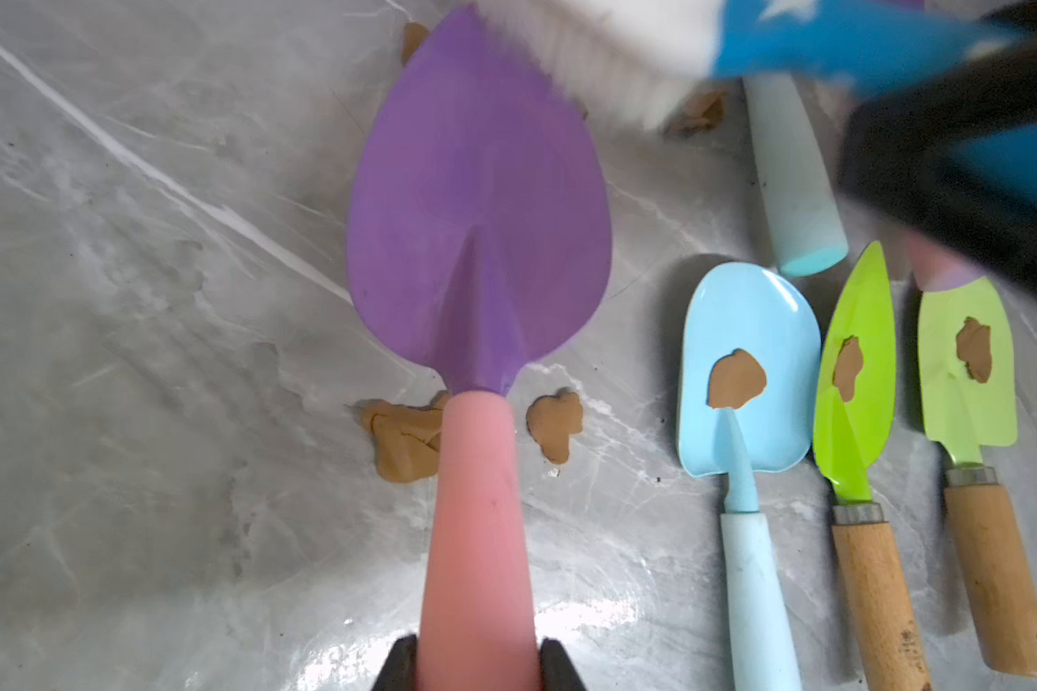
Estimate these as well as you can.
If the robot picked up the trowel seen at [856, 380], it would carry it to the purple blade by moving it to the left in the frame.
Along the image's vertical axis, the purple blade is displaced from the trowel in this direction: up.
the depth move for the purple blade to reach the trowel, relative to the camera, is farther
